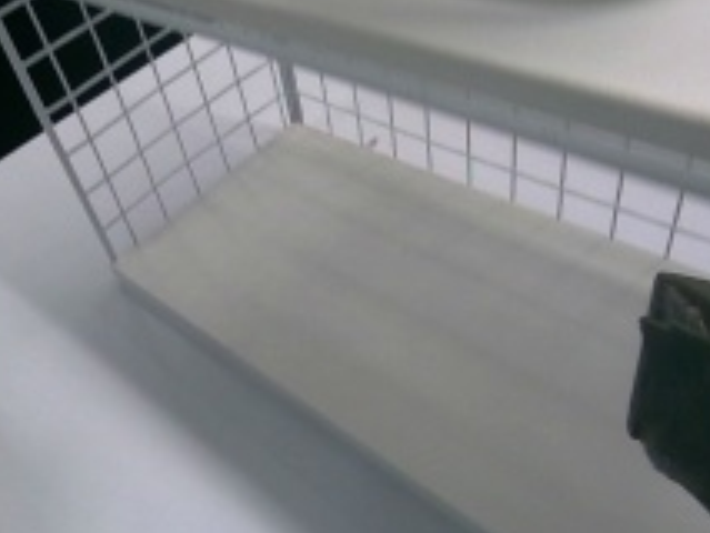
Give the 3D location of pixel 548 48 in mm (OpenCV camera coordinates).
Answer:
(33, -39, 134)

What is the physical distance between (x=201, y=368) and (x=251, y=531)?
0.09 meters

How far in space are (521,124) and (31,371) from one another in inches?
12.23

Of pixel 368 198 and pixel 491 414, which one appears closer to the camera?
pixel 491 414

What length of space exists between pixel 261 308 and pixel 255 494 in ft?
0.30

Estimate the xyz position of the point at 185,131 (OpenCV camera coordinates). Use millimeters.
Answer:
(-118, -94, 490)

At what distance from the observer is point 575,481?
0.910 ft

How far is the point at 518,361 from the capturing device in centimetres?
31.6

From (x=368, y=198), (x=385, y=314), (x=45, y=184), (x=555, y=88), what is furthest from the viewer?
(x=45, y=184)

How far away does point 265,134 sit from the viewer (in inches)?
18.55

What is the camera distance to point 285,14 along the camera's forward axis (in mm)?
164

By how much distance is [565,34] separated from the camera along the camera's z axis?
13.6cm

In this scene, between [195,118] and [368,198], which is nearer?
[368,198]

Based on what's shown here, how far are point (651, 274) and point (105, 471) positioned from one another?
0.26 metres

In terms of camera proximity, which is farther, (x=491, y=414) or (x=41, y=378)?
(x=41, y=378)

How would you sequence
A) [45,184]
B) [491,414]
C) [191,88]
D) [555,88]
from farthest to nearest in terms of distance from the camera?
[191,88], [45,184], [491,414], [555,88]

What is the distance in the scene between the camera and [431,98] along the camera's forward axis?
0.15 meters

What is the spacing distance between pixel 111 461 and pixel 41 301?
0.12 meters

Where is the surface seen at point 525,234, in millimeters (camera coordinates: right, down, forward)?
(80, -15, 367)

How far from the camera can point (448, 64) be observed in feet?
0.46

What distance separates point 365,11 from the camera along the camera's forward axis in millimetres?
155

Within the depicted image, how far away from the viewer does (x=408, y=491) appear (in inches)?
11.73

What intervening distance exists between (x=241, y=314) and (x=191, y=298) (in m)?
0.03
